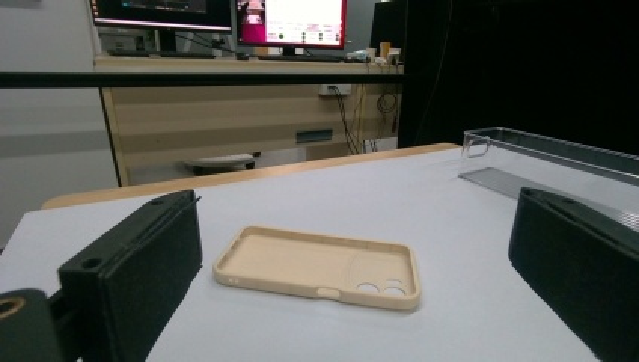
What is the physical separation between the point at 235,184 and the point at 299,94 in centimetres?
122.4

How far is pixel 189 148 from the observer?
1.45 meters

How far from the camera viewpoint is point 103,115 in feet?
4.02

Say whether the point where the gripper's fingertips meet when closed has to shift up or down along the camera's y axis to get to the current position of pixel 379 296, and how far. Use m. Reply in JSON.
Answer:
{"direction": "down", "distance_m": 0.080}

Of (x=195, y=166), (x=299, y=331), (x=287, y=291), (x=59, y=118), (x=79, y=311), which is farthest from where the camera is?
(x=195, y=166)

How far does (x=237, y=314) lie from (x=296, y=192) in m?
0.23

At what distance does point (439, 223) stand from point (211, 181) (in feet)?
1.14

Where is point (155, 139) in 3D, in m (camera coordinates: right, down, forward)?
(-0.692, -0.174, 1.369)

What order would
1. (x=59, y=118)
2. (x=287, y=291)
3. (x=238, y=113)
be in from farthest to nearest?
(x=238, y=113)
(x=59, y=118)
(x=287, y=291)

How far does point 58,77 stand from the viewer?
883 mm

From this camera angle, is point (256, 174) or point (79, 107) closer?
point (256, 174)

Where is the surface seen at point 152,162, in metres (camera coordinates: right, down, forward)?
(-0.720, -0.081, 1.400)

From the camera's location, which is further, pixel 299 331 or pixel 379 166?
pixel 379 166

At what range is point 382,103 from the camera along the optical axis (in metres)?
1.87

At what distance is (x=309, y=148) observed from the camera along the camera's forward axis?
73.45 inches

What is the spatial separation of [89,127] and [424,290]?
4.503 ft

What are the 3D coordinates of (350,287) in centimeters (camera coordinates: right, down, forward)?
(2.5, 8.7, 26.9)

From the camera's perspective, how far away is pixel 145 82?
99.5cm

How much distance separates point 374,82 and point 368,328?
4.259ft

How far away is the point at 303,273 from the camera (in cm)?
28.3

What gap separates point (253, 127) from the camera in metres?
1.56

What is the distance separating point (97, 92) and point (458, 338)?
140.2cm

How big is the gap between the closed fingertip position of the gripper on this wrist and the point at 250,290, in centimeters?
18.0

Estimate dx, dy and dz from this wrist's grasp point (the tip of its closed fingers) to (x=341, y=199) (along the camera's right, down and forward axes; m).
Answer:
(0.018, 0.017, 0.314)

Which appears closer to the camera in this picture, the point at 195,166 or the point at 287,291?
the point at 287,291

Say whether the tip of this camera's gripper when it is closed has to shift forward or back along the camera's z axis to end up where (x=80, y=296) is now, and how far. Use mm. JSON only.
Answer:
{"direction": "back", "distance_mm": 59}

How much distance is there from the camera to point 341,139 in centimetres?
181.9
